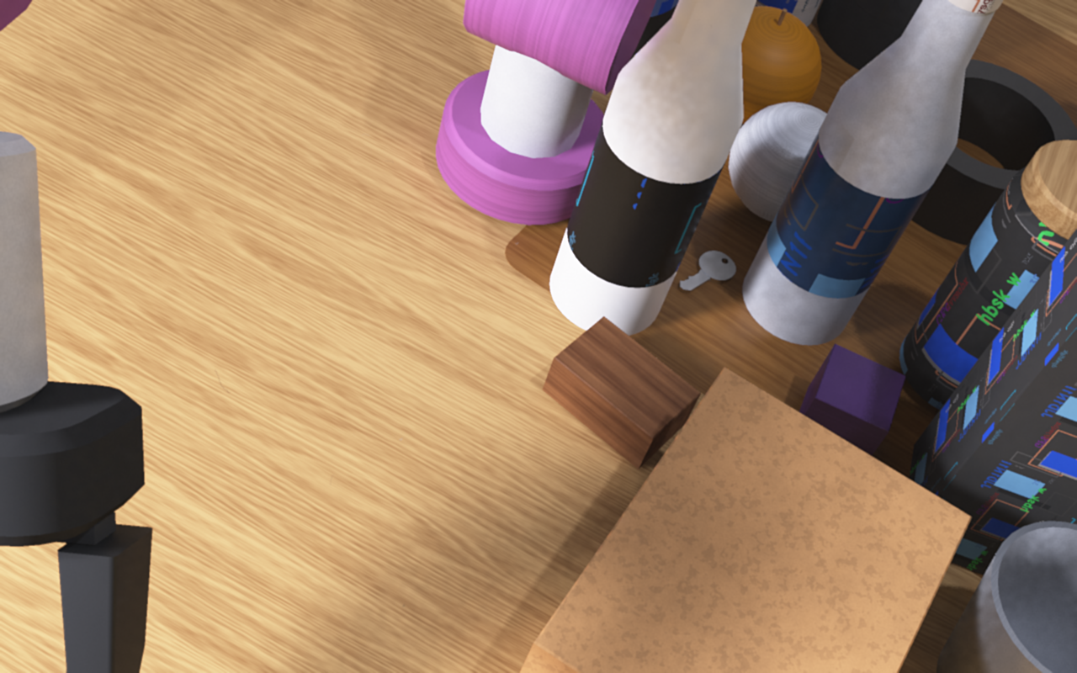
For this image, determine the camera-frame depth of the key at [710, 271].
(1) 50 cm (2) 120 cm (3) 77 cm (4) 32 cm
3
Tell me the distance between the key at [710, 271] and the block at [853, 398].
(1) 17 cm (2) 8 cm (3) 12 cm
3
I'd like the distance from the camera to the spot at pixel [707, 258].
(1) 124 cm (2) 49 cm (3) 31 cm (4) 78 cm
4
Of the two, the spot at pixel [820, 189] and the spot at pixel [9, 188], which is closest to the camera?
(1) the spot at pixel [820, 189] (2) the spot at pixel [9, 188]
2
